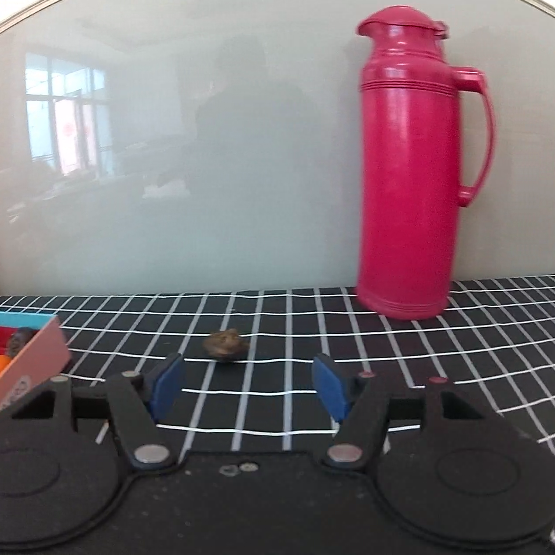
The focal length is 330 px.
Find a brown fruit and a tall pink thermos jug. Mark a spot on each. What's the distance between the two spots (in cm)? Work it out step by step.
Brown fruit: at (226, 345), depth ~ 32.3 cm
Tall pink thermos jug: at (412, 167), depth ~ 31.7 cm
Gap in the image plane ~ 27.9 cm
Depth gap = 32.3 - 31.7 = 0.6 cm
Distance = sqrt(gap in the image plane**2 + depth gap**2) = sqrt(27.9**2 + 0.6**2) = 27.9 cm
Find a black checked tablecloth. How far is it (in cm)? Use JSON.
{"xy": [456, 357], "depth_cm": 29.8}
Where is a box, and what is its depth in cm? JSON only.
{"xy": [33, 374], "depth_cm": 26.7}
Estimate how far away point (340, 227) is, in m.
0.47
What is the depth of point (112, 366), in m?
0.33
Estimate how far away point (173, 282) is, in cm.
52.1
